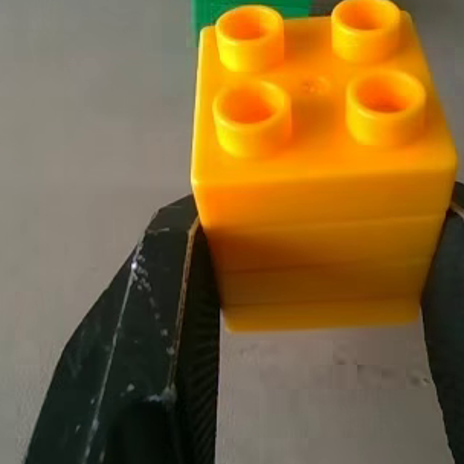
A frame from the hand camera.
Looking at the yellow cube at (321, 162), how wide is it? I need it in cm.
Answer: 3.2 cm
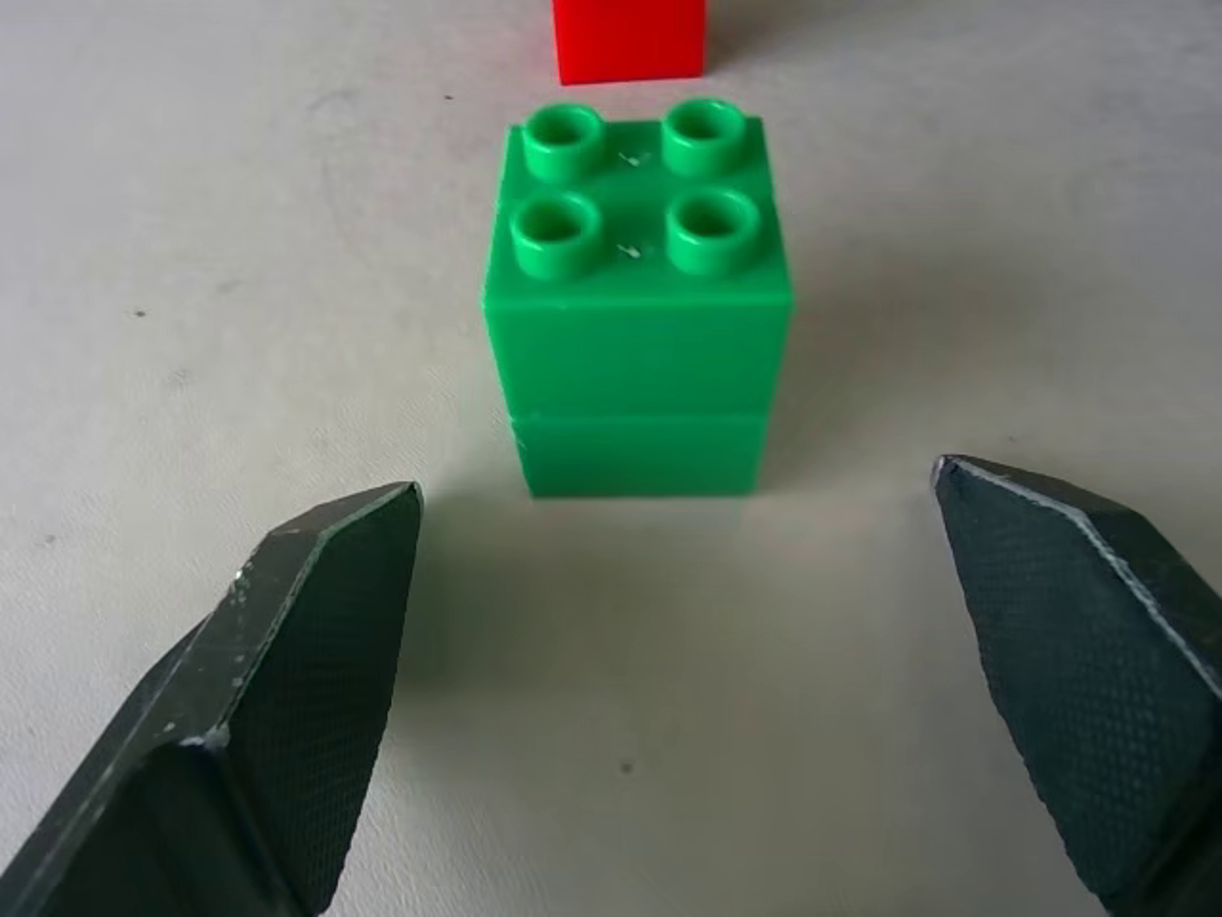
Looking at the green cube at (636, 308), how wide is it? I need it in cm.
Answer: 3.1 cm
